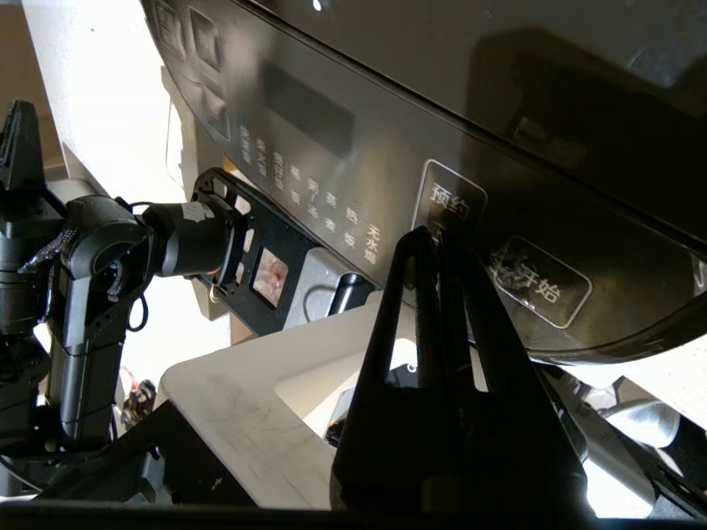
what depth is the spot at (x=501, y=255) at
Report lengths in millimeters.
112 mm

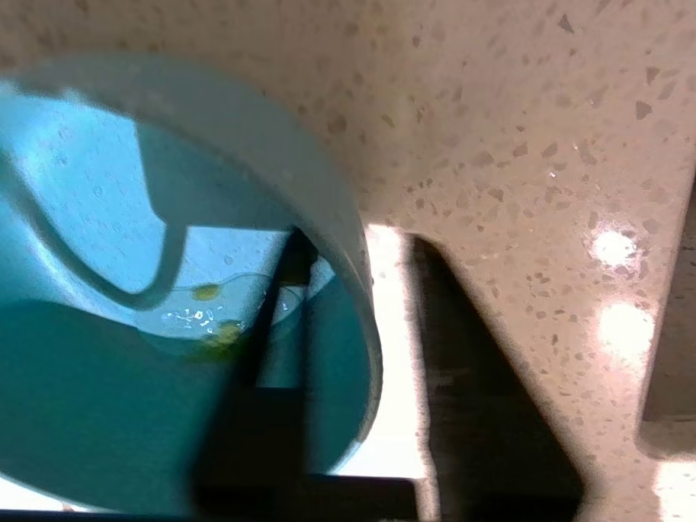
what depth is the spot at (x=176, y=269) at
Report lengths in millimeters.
154 mm

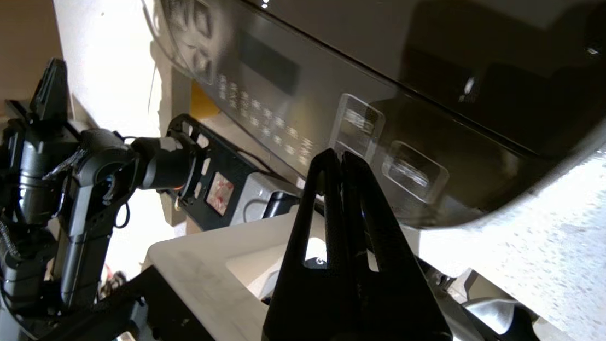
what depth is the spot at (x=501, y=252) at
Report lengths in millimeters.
316 mm

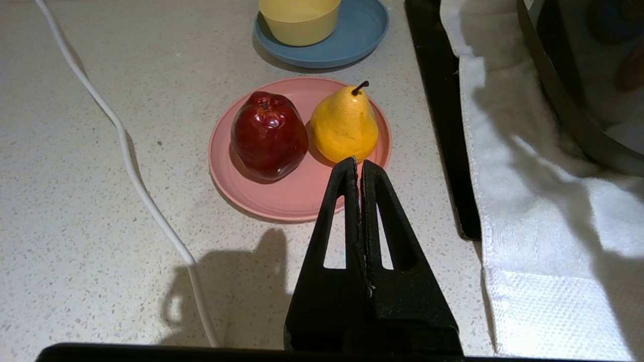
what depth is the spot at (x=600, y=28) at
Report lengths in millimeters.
285 mm

